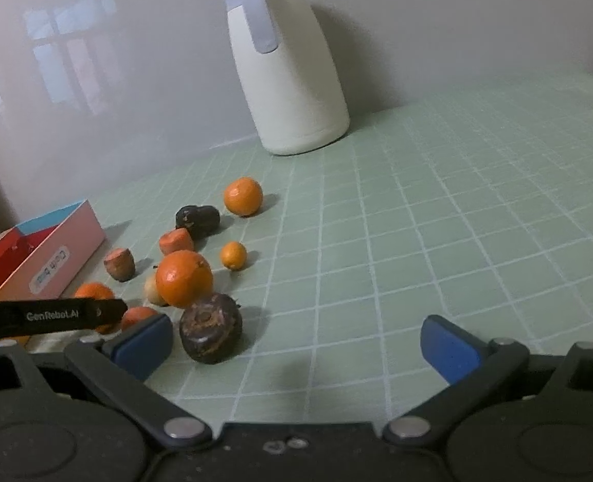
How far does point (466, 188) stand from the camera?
291 millimetres

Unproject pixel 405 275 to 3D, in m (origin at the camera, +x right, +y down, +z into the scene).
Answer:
(0.067, 0.022, 0.229)

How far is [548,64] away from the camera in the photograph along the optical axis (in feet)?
1.556

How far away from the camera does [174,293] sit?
247 mm

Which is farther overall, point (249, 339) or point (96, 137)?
point (96, 137)

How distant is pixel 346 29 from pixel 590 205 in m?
0.430

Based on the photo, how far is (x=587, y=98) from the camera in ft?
1.238

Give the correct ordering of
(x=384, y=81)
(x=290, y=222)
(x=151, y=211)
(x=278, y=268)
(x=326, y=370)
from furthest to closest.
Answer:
(x=384, y=81) → (x=151, y=211) → (x=290, y=222) → (x=278, y=268) → (x=326, y=370)

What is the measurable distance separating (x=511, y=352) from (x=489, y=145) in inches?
12.83

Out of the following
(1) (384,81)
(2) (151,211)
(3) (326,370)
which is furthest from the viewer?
(1) (384,81)

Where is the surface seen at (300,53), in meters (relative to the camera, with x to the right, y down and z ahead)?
(0.005, -0.224, 0.420)

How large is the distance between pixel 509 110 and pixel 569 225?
0.884 feet

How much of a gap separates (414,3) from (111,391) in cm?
59.0

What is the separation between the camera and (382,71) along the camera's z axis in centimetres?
52.9

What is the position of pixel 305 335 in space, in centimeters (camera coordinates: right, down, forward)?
(0.5, 5.3, 21.2)

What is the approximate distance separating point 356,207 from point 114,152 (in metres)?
0.529

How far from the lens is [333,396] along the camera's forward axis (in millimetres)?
168

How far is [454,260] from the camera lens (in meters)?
0.224

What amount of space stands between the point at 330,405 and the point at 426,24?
537mm

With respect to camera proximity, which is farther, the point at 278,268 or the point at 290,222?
the point at 290,222

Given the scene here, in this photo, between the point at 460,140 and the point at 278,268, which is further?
the point at 460,140

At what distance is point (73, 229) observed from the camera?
393 millimetres

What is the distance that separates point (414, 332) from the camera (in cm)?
18.8
